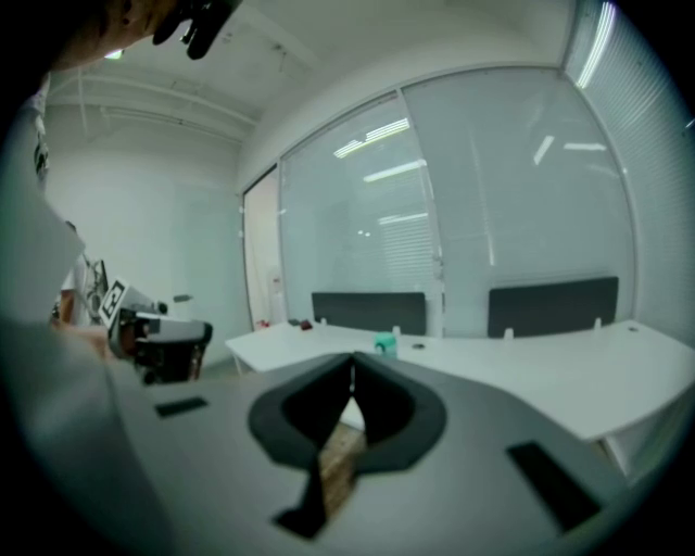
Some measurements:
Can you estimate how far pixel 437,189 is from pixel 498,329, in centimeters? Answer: 77 cm
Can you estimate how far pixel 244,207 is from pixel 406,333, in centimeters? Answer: 249 cm
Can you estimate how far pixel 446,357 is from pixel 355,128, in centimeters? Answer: 151 cm
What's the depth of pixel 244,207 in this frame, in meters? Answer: 1.99 m
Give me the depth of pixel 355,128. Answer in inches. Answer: 38 in
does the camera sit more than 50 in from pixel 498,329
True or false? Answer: false
